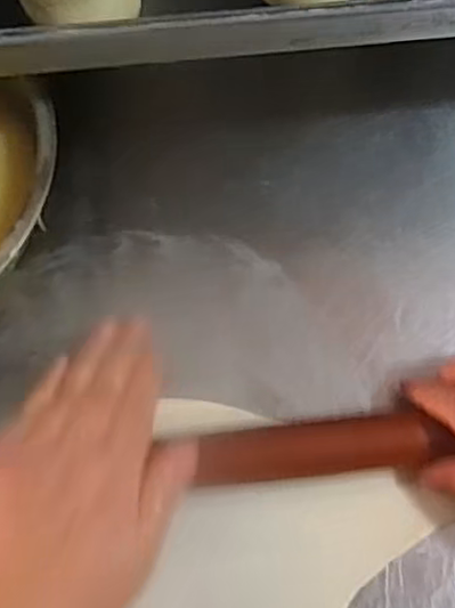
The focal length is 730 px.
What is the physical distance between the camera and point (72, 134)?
535 millimetres

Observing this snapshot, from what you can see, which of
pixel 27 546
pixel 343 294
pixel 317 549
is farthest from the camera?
pixel 343 294

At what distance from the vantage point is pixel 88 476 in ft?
1.21

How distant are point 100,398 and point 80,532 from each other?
6.4 centimetres

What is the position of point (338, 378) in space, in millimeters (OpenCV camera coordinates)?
(64, 41, 420)

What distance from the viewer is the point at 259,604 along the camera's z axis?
387 mm

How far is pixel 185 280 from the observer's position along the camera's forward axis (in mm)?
448

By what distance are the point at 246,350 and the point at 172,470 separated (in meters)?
0.09

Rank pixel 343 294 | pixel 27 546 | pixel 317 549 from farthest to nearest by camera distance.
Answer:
1. pixel 343 294
2. pixel 317 549
3. pixel 27 546

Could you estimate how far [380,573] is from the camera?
38.5cm

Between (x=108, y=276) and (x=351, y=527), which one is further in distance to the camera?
(x=108, y=276)

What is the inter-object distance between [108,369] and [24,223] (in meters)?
0.09

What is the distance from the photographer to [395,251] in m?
0.45

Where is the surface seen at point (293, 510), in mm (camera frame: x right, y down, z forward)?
(36, 107, 400)

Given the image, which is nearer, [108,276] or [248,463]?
[248,463]

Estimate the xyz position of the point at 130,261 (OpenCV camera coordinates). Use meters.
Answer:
(-0.058, -0.027, 0.456)

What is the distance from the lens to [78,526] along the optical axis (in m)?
0.36

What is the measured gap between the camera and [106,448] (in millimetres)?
375

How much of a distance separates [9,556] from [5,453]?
4.8cm

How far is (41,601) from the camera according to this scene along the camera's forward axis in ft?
1.13

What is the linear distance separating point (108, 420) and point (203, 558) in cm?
8.5

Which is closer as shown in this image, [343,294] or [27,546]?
[27,546]

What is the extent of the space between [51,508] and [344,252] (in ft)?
0.70
